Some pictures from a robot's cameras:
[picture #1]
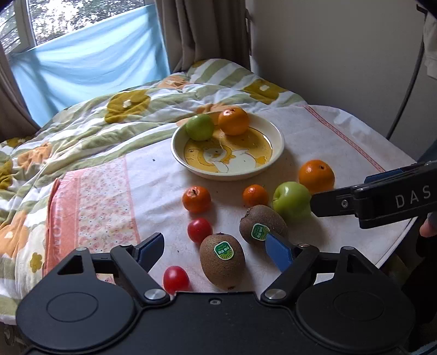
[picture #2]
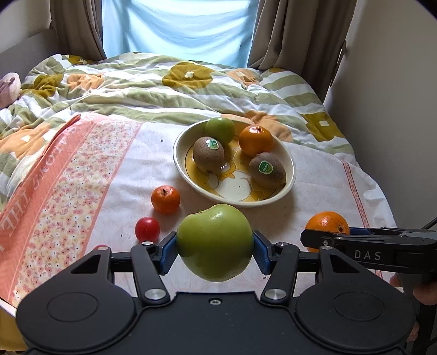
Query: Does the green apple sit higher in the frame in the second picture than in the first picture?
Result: no
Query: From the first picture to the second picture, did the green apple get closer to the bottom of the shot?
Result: yes
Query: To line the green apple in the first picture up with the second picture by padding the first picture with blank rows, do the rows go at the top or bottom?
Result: top
